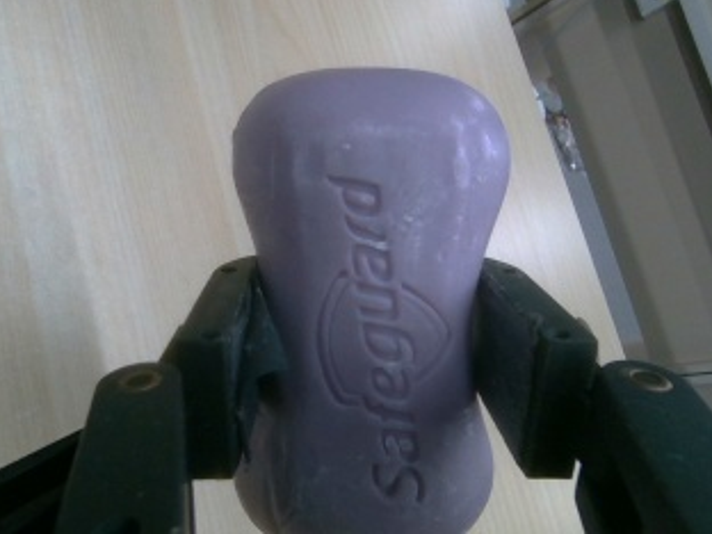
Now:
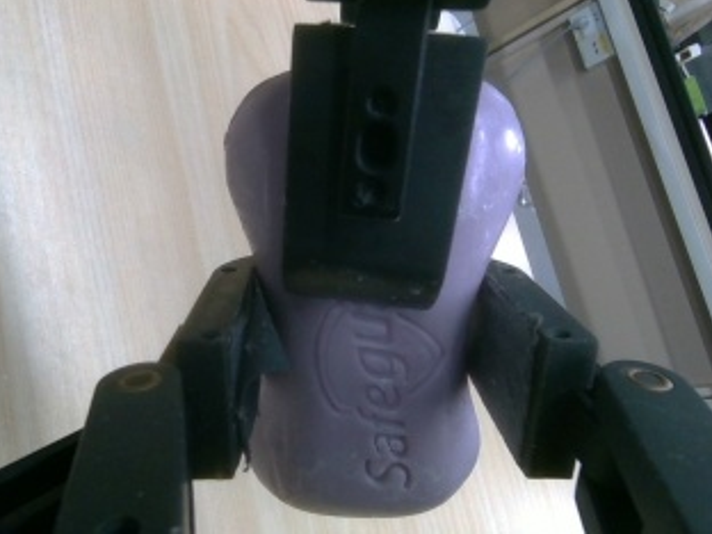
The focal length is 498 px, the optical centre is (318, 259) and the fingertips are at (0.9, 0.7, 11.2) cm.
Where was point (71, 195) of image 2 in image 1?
[95, 166]
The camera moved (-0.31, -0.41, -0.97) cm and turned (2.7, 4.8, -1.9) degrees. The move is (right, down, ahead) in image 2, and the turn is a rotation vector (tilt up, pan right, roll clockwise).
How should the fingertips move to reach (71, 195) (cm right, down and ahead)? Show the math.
In image 1: (95, 166)
Lens distortion: small
Corrected for the turn = (95, 166) rotated by (-2.7, -4.8, 1.9) degrees = (48, 178)
Disparity in x = 48 - 71 = -23 px
Pixels from centre = 48 - 318 = -270 px
Depth = (focal length * move right - pixels from centre * move ahead) / disparity = (498 * (-0.31) - (-270) * (-0.97)) / (-23) = (-154.38 - 261.9) / (-23) = -416.28 / (-23) = 18.1 cm
Right of the camera = (x - centre x) * depth / focal length = (71 - 318) * 18.1 / 498 = -9.0 cm
Down from the camera = (y - centre y) * depth / focal length = (195 - 259) * 18.1 / 498 = -2.3 cm
Offset = (right, down, depth) - fingertips = (-9.0, -2.3, 18.1) - (0.9, 0.7, 11.2) = (-9.9, -3.0, 6.9) cm
Between the fingers? no
